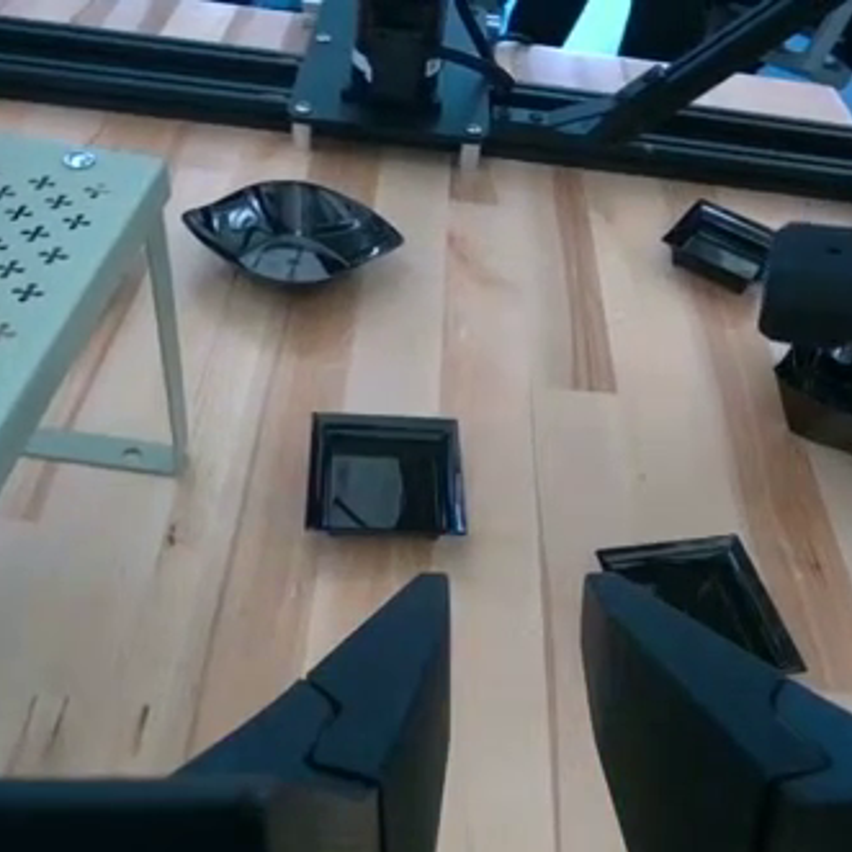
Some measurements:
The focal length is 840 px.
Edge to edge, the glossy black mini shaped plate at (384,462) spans 62 mm.
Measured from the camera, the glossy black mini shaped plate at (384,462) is 351 mm away.
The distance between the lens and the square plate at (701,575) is 331 mm.
